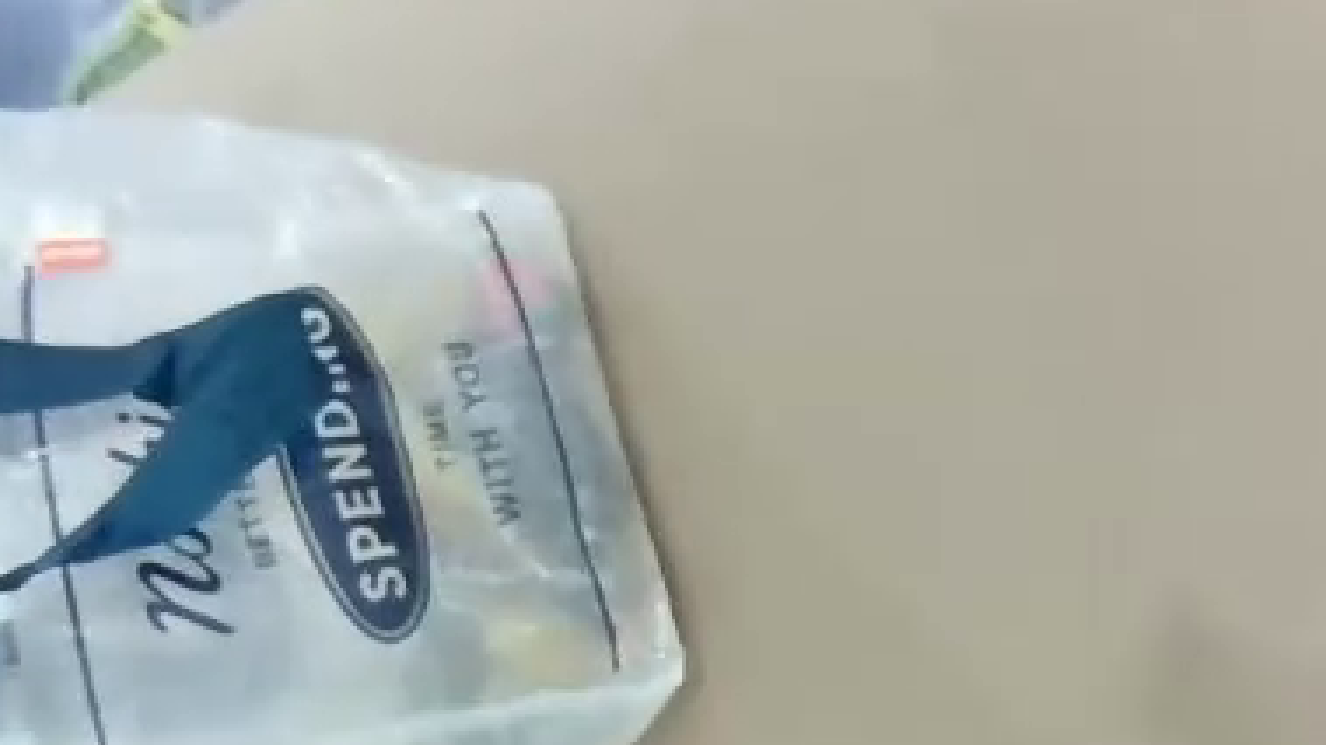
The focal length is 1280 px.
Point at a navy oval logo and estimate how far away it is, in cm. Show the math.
Location: (351, 480)
Edges: (305, 304), (389, 640)
Apparent size = √((389 - 305)² + (640 - 304)²) = 346 px
True size ≈ 10.6 cm
Depth = focal length × true size / apparent size = 1280 × 10.6 / 346 = 39.2 cm
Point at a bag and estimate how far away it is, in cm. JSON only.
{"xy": [295, 589], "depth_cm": 35.1}
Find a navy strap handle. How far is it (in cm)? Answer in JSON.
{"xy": [239, 386], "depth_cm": 34.6}
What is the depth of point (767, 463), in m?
0.452
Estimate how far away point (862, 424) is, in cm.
43.4
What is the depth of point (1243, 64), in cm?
36.3
